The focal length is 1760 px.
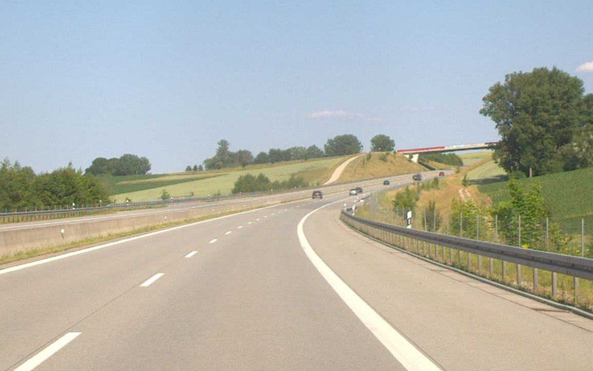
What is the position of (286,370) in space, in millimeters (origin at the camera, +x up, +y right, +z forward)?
(-1695, -94, 16202)

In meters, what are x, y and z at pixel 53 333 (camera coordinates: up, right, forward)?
(-1.72, -2.85, 20.47)

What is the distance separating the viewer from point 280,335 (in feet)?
66.0

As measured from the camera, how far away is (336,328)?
70.5 ft

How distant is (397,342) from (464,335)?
1.12 metres

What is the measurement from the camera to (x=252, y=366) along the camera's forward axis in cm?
1655

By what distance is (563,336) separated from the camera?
2041 centimetres

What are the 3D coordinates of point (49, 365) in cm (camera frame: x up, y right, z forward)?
(-168, -232, 1639)

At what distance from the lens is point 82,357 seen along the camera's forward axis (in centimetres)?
1714

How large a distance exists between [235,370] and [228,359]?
111cm

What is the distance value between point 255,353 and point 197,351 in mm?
637

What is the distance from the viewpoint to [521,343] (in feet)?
64.1

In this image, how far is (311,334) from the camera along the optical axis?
67.7 ft

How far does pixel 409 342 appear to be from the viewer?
64.5 feet

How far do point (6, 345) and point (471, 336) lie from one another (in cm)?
554

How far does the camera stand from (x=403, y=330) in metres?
21.2

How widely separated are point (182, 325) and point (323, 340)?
111 inches

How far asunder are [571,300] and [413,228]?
117 ft
